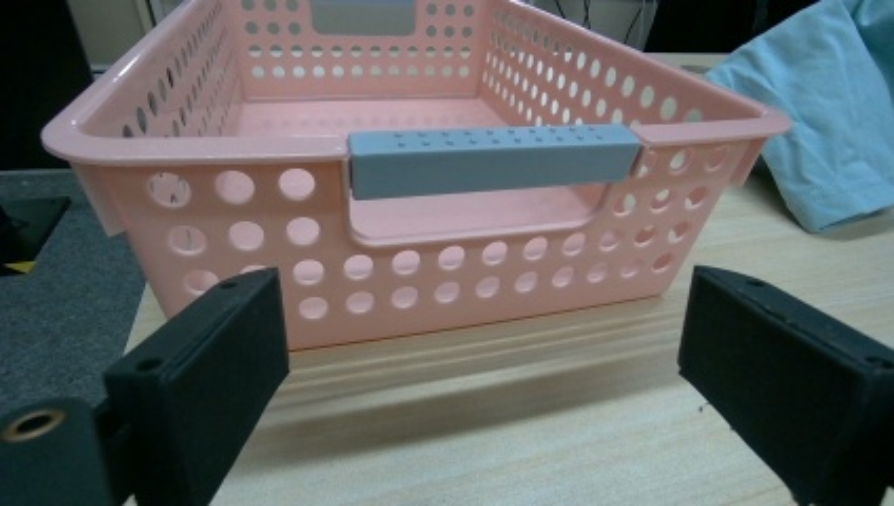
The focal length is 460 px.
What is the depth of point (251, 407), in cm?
8.2
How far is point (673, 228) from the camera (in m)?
0.175
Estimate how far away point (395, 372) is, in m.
0.156
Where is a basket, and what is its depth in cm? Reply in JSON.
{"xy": [433, 152], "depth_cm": 10.8}
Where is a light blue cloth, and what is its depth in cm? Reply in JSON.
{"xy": [814, 68], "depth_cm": 28.0}
